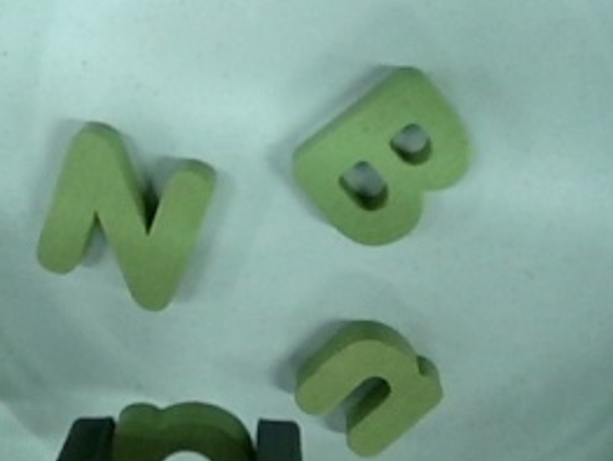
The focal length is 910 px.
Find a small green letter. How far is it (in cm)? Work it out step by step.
Location: (363, 352)
Opposite edges: (325, 343), (407, 426)
Span in pixels = √((407 − 325)² + (426 − 343)²) = 117 px
Physical span ≈ 2.4 cm
Depth = focal length × physical span / span in pixels = 910 × 2.4 / 117 = 18.7 cm
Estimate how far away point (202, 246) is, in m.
0.188
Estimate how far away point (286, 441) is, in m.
0.151
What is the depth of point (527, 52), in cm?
17.0
